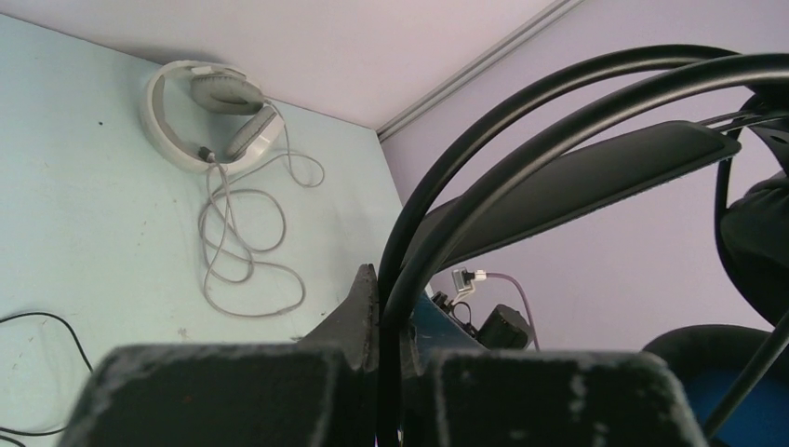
Query: The ear cup seen at x=225, y=95: how long?
Result: 11.1 cm
Query: What's the depth to the ear cup seen at x=225, y=95?
Result: 65.0 cm
